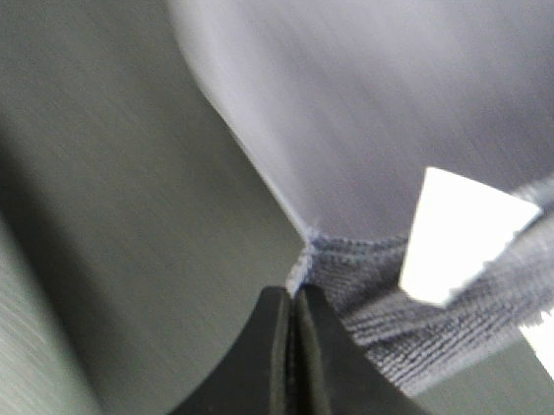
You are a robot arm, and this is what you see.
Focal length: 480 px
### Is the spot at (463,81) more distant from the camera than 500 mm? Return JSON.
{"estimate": false}

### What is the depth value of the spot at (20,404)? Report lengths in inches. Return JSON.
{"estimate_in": 10.2}

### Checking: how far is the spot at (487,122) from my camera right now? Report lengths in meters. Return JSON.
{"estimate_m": 0.287}

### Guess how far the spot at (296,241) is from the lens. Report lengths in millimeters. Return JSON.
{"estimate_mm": 301}

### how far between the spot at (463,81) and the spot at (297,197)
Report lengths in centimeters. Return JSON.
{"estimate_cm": 12.0}

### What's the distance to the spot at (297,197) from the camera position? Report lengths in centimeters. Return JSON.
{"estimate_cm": 29.7}

